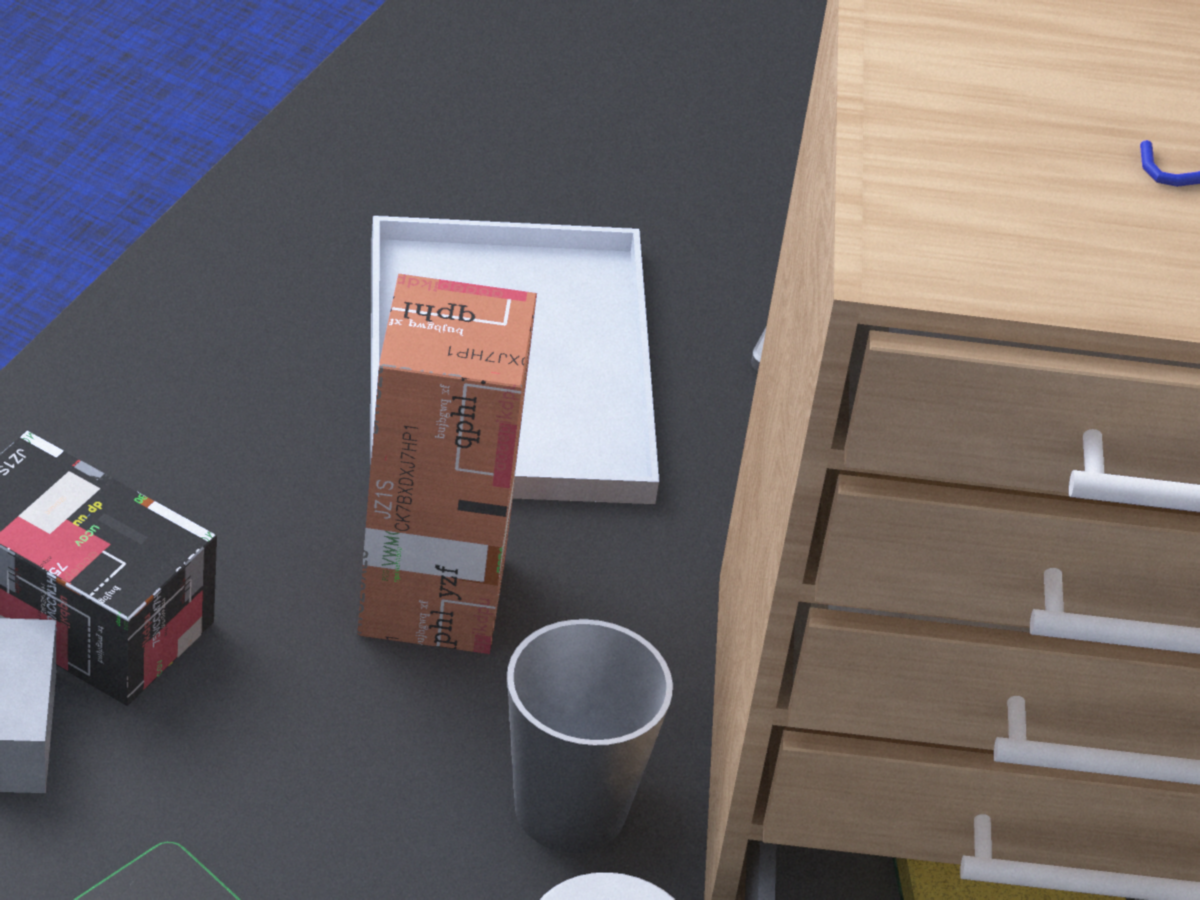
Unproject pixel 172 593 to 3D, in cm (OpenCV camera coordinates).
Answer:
(-22.2, 7.4, 177.2)

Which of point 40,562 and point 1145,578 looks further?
point 40,562

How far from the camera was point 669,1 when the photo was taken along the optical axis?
2.267m

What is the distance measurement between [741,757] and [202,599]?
1.129 feet

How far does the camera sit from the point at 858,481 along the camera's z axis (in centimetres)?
147.8

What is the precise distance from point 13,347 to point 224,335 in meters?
1.126

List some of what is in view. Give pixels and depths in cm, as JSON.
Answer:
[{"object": "cup", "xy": [588, 703], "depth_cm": 175.9}]

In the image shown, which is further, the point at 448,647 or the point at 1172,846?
the point at 448,647

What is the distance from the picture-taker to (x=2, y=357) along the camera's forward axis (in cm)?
306.8

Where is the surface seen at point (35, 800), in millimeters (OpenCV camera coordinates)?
(-287, 178, 1738)

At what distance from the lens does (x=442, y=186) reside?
83.07 inches

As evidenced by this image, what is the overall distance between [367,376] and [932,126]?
1.866ft

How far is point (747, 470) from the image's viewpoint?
1784mm

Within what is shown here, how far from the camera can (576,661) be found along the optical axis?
5.713 feet

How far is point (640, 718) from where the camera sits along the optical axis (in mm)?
1740

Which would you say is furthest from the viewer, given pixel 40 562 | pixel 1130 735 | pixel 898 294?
pixel 40 562

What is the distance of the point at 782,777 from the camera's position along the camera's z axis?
1.606 metres

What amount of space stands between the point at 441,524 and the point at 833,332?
403 millimetres
